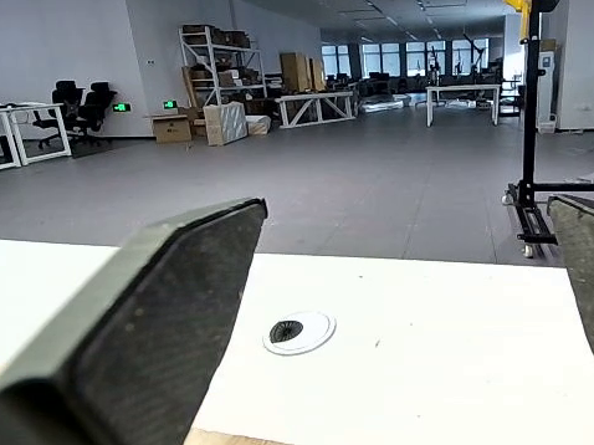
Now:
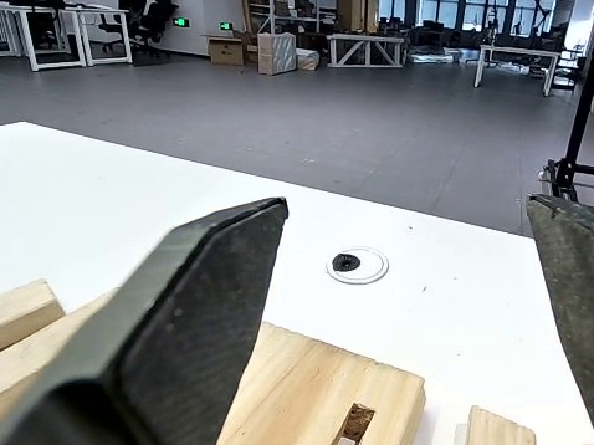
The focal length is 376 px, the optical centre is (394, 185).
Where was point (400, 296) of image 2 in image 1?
[351, 358]
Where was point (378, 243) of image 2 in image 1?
[325, 301]
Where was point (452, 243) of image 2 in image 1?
[408, 283]
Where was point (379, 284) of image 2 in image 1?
[325, 347]
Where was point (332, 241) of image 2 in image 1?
[273, 310]
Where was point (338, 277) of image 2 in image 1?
[276, 350]
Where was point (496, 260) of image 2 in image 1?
[457, 294]
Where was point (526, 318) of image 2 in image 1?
[495, 356]
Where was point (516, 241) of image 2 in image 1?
[476, 270]
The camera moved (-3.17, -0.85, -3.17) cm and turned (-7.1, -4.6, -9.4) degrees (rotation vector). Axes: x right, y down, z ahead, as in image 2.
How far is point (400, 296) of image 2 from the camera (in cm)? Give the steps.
Same point in image 1: (351, 358)
Lens distortion: small
Without the rotation = (351, 358) rotated by (7.1, 4.6, 9.4) degrees = (360, 297)
Parallax in x = 360 - 400 = -40 px
Pixels from centre = 360 - 394 = -34 px
Depth = (focal length · move right - pixels from centre · move ahead) / parallax = (376 · (-3.17) - (-34) · (-3.17)) / (-40) = (-1191.92 - 107.78) / (-40) = -1299.7 / (-40) = 32.5 cm
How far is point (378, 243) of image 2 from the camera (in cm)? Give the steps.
Same point in image 1: (325, 301)
Lens distortion: small
Without the rotation = (325, 301) rotated by (7.1, 4.6, 9.4) degrees = (344, 241)
Parallax in x = 344 - 378 = -34 px
Pixels from centre = 344 - 394 = -50 px
Depth = (focal length · move right - pixels from centre · move ahead) / parallax = (376 · (-3.17) - (-50) · (-3.17)) / (-34) = (-1191.92 - 158.5) / (-34) = -1350.42 / (-34) = 39.7 cm
